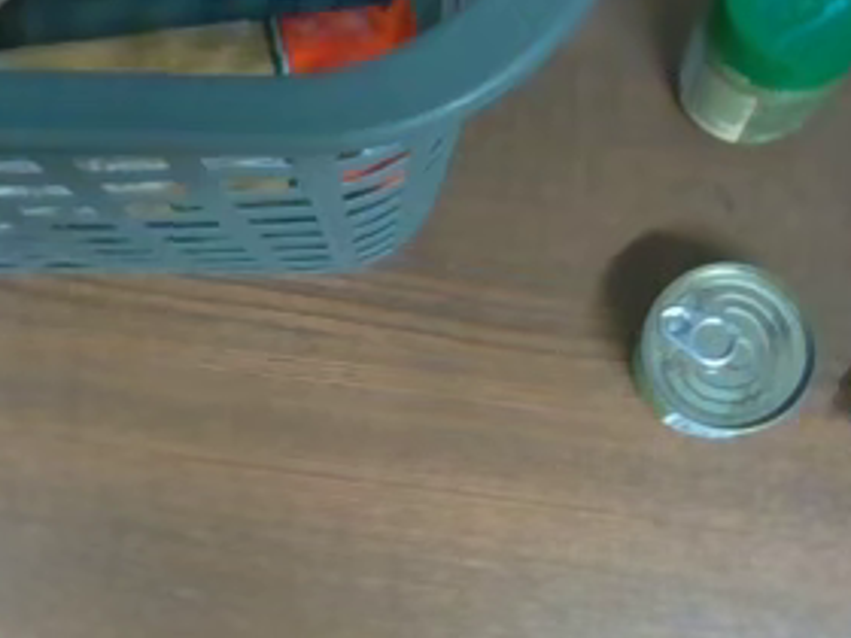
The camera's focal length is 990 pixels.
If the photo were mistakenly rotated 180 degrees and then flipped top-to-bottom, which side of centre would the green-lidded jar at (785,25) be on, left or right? left
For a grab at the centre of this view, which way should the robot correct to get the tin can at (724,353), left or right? right
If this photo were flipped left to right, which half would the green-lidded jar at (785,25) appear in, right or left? left
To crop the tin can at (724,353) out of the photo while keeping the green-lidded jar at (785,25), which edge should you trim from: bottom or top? bottom
